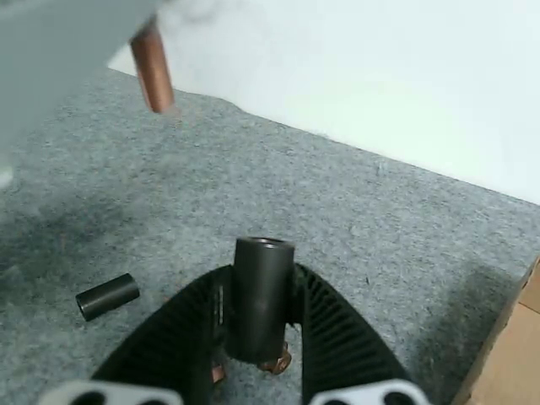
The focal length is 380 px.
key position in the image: Not visible
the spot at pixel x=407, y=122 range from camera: 16.8 inches
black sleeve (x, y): x=260, y=291
